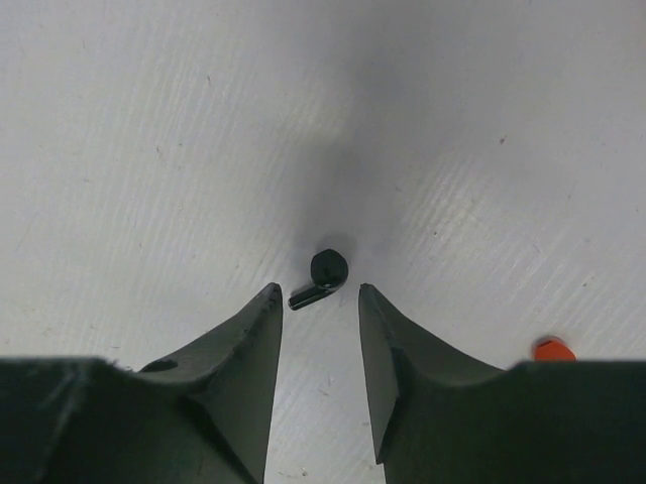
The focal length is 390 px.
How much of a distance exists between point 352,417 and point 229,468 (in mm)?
128

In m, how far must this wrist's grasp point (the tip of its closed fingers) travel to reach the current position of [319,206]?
0.034

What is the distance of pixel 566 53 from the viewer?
0.436ft

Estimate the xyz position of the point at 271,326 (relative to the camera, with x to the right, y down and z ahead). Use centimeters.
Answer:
(-1.6, 2.4, 11.6)

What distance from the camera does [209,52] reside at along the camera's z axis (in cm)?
14.3

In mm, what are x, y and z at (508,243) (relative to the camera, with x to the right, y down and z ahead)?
(73, -1, 156)

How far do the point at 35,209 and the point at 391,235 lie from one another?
0.154 metres

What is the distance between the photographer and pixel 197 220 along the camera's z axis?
0.165m

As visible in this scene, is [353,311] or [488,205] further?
[353,311]

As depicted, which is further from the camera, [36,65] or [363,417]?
[363,417]

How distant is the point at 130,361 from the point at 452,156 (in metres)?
0.176

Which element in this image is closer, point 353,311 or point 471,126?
point 471,126

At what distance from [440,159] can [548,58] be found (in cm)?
4.8

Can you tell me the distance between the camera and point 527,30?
0.132 m

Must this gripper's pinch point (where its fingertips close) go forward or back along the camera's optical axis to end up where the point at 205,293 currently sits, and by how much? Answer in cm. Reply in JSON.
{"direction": "forward", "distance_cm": 2.7}

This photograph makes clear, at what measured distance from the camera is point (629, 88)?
135mm

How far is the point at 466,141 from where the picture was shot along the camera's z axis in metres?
0.145

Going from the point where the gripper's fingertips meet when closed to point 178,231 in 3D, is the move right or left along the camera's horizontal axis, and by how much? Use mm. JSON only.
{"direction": "left", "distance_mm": 61}

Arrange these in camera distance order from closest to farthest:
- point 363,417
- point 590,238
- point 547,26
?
1. point 547,26
2. point 590,238
3. point 363,417

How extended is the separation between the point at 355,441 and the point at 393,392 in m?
0.138

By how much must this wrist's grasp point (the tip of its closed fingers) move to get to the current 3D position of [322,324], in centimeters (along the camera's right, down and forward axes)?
(0.1, 1.8, 2.6)

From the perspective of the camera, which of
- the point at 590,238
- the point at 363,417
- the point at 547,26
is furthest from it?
the point at 363,417

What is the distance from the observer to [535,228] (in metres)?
0.153

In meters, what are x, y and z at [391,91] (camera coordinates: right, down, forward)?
(0.024, -0.056, 0.142)

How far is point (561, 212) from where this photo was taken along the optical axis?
150 millimetres

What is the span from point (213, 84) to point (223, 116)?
12 millimetres

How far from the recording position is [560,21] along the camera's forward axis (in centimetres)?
13.0
